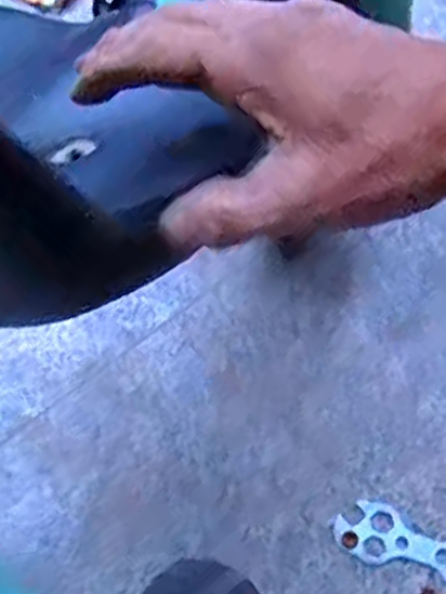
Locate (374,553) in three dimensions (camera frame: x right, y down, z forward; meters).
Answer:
(0.110, 0.186, 0.579)

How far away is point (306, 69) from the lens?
27.0 cm

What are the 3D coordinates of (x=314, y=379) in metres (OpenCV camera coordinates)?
(0.073, 0.066, 0.648)

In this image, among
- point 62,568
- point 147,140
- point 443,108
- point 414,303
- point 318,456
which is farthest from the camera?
point 414,303

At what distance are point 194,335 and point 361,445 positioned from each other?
0.526ft

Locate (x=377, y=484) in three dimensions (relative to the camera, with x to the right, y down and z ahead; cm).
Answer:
(11.6, 14.2, 60.7)

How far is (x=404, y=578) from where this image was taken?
571 millimetres

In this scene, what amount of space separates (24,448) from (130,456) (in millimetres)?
85

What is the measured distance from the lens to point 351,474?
611 millimetres

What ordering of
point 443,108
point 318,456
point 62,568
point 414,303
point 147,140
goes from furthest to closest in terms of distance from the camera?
point 414,303 > point 318,456 > point 62,568 > point 147,140 > point 443,108

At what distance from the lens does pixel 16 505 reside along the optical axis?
1.958 feet

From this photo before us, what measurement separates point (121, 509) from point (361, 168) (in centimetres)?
40.2

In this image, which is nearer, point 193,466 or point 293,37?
point 293,37

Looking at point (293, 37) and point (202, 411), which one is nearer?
point (293, 37)

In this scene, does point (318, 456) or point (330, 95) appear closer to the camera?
point (330, 95)

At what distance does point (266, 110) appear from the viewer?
0.897ft

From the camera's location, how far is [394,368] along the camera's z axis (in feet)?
2.150

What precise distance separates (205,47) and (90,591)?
0.408m

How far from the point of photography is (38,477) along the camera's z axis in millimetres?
611

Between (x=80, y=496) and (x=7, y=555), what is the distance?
2.74 inches

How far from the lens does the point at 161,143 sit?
15.65 inches

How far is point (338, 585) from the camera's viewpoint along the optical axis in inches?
22.37

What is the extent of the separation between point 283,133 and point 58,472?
416 mm
